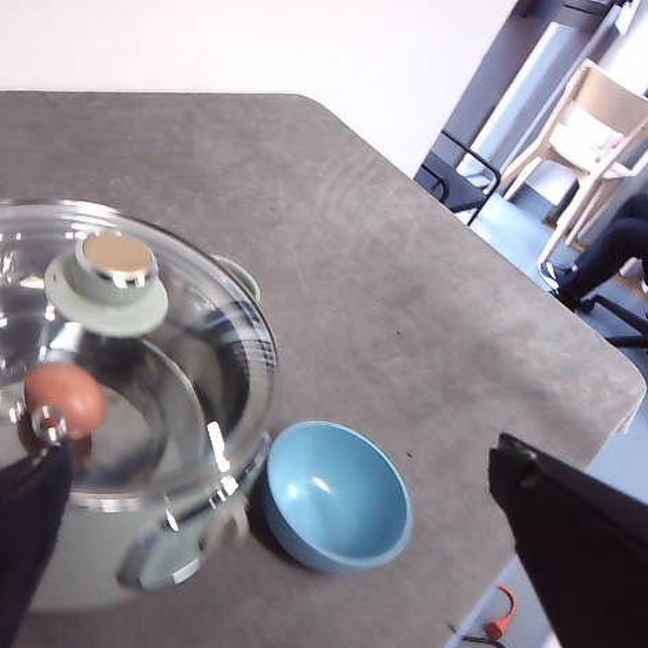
- Does the lid have to shift right or left so it's in the horizontal middle of the photo?
- Right.
- Which lateral side of the fingertips, as seen in the photo, is the brown egg on?
- Left.
